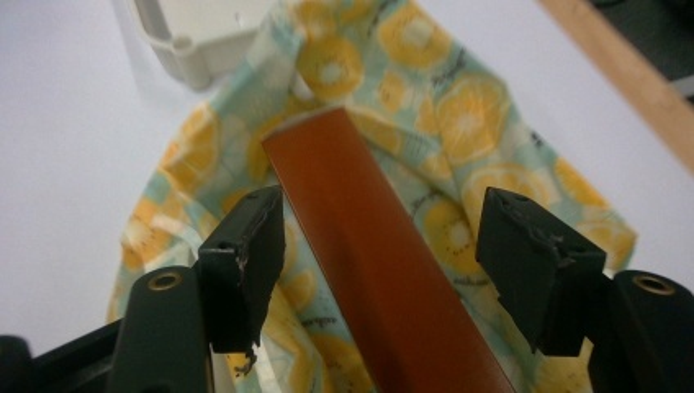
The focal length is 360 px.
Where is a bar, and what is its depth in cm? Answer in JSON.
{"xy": [369, 246], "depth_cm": 16.1}
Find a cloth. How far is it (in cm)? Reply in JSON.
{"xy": [482, 115], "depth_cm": 19.2}
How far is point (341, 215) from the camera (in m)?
0.167
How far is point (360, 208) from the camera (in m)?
0.169
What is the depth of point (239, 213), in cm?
8.6
